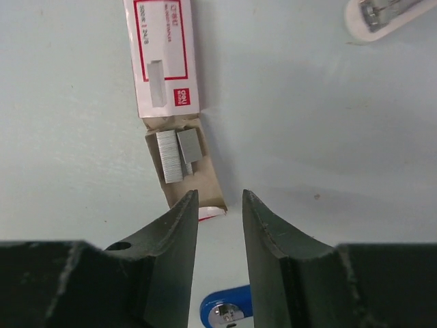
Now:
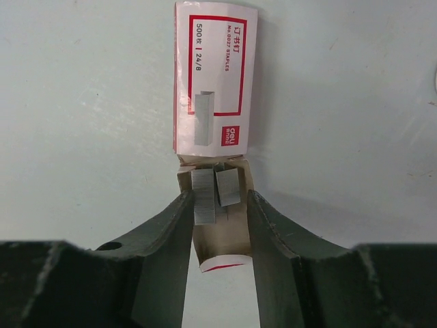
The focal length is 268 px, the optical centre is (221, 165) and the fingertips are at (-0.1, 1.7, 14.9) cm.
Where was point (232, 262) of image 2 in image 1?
[207, 215]
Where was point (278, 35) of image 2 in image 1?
[210, 8]
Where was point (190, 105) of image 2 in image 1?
[144, 74]
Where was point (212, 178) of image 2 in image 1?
[174, 138]
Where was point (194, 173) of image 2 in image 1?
[158, 135]
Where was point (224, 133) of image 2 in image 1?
[176, 95]
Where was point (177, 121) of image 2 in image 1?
[136, 90]
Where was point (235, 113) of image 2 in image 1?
[183, 77]
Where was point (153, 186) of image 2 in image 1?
[132, 158]
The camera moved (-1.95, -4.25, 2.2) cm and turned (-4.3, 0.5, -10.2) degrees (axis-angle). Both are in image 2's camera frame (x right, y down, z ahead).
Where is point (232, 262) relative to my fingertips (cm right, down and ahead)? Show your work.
Match in image 1: (207, 215)
Lens distortion: small
Corrected for the turn = (207, 215) rotated by (4.3, -0.5, 10.2) degrees = (198, 191)
Parallax in y = 191 - 262 = -71 px
Pixels from centre = 191 - 165 = 26 px
Depth = (focal length × move down - pixels from centre × move ahead) / parallax = (268 × (-4.25) - 26 × 2.2) / (-71) = (-1139 - 57.2) / (-71) = -1196.2 / (-71) = 16.8 cm
Right of the camera = (x - centre x) × depth / focal length = (232 - 221) × 16.8 / 268 = 0.7 cm
Down from the camera = (y - centre y) × depth / focal length = (262 - 165) × 16.8 / 268 = 6.1 cm
From the fingertips = (right, down, depth) - fingertips = (0.7, 6.1, 16.8) - (-0.1, 1.7, 14.9) = (0.8, 4.4, 1.9) cm
Between the fingers? no
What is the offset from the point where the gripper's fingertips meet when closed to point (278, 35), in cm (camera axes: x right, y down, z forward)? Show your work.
Match in image 1: (210, 8)
Lens distortion: small
Corrected for the turn = (210, 8) rotated by (4.3, -0.5, 10.2) degrees = (238, -20)
Parallax in y = -20 - 35 = -55 px
Pixels from centre = -20 - 165 = -185 px
Depth = (focal length × move down - pixels from centre × move ahead) / parallax = (268 × (-4.25) - (-185) × 2.2) / (-55) = (-1139 - (-407)) / (-55) = -732 / (-55) = 13.3 cm
Right of the camera = (x - centre x) × depth / focal length = (278 - 221) × 13.3 / 268 = 2.8 cm
Down from the camera = (y - centre y) × depth / focal length = (35 - 165) × 13.3 / 268 = -6.5 cm
From the fingertips = (right, down, depth) - fingertips = (2.8, -6.5, 13.3) - (-0.1, 1.7, 14.9) = (2.9, -8.2, -1.6) cm
Between the fingers? no
